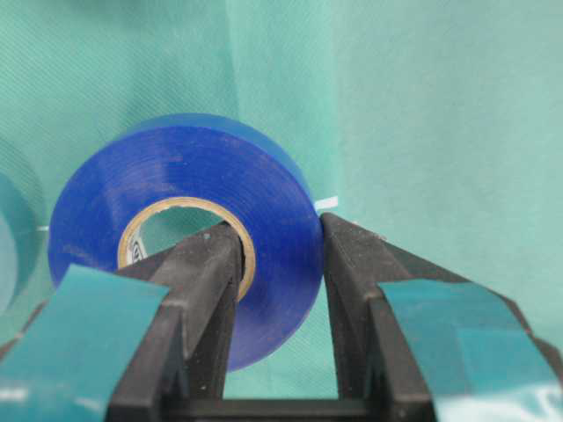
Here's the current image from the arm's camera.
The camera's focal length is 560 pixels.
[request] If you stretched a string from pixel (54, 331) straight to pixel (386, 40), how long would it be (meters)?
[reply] around 0.165 m
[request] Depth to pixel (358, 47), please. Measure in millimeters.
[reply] around 202 mm
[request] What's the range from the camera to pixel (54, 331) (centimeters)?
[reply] around 7.4 cm
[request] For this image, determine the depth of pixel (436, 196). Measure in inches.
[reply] around 8.7 in
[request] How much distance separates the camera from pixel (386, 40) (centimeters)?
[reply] around 20.2 cm
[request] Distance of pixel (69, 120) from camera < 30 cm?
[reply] yep
